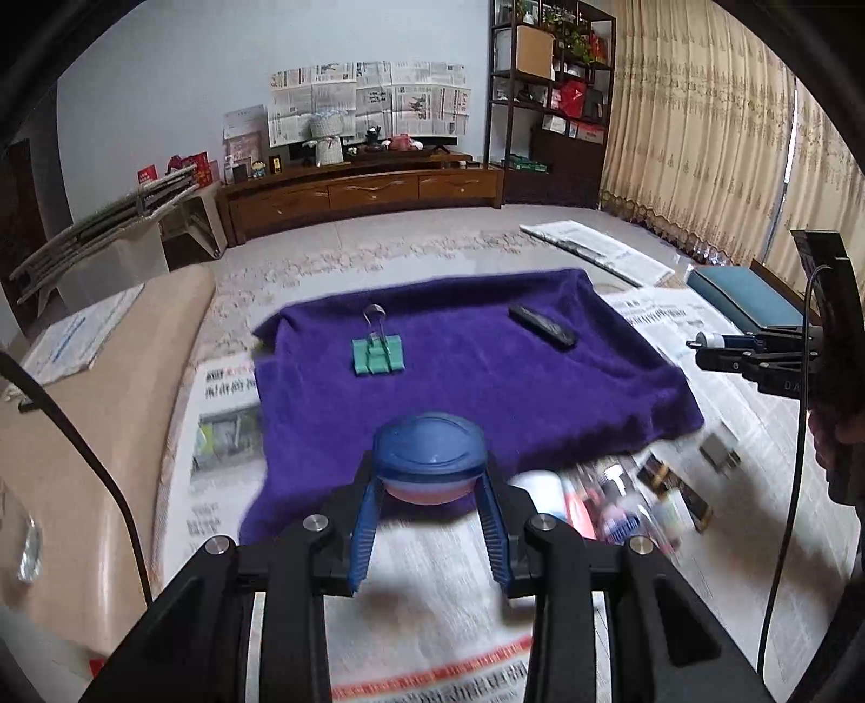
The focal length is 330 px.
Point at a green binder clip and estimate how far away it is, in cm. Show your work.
Location: (377, 352)
Edges: (352, 341), (399, 336)
Span in the image = sqrt((399 - 352)^2 + (341 - 336)^2) = 47 px
Real span ≈ 4.0 cm
Distance = focal length * real span / span in the image = 330 * 4.0 / 47 = 28.1 cm
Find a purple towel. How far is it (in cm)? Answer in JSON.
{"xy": [547, 409], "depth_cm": 25.5}
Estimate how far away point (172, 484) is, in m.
0.196
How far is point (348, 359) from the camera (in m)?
0.293
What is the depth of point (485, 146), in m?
2.086
